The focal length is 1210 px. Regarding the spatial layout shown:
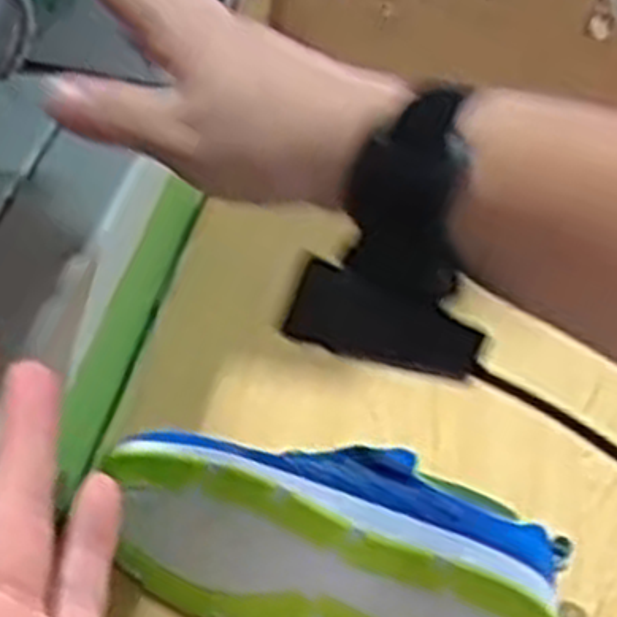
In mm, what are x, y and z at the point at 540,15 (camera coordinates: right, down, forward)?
(162, -208, 929)

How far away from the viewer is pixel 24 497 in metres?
0.29

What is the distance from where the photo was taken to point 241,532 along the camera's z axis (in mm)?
503

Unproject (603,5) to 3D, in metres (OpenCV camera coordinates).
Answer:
(0.205, -0.212, 0.926)

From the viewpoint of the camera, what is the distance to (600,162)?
1.244ft

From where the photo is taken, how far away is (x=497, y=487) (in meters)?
0.63

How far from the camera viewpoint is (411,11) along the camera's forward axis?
0.93m

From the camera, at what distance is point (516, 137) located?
15.45 inches

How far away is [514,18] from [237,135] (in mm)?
551

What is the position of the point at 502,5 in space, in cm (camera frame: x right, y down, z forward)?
(13.6, -21.6, 92.9)

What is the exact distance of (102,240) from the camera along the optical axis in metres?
0.53

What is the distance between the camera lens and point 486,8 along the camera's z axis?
3.056 ft

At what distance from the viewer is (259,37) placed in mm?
442

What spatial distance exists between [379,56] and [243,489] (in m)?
0.54
